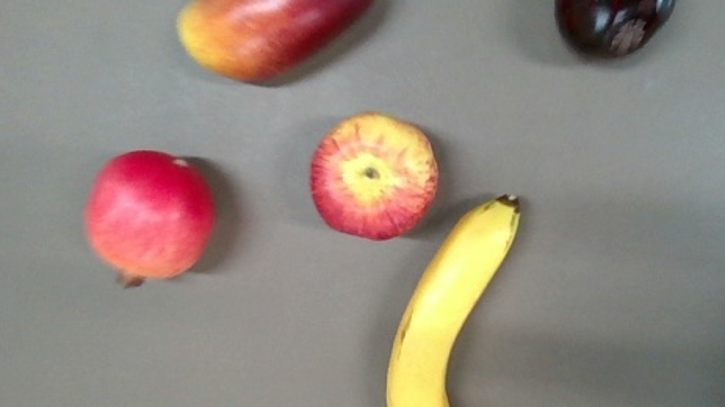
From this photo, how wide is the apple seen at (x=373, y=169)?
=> 69 mm
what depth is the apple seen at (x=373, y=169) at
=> 330 mm
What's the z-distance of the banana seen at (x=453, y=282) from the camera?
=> 363 mm
